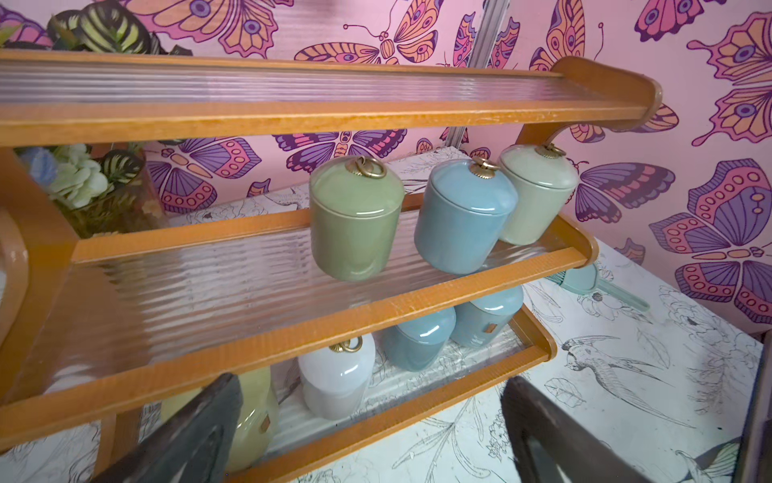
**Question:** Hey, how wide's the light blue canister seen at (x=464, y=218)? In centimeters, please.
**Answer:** 6.9

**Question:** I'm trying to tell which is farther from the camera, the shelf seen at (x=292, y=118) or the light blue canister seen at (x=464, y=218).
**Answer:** light blue canister

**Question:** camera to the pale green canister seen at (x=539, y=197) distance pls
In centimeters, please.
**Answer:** 25.8

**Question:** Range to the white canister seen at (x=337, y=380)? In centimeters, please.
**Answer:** 24.2

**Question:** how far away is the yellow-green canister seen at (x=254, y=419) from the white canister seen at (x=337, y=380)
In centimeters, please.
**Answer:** 6.9

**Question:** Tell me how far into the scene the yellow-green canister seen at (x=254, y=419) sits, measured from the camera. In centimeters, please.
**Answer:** 21.1

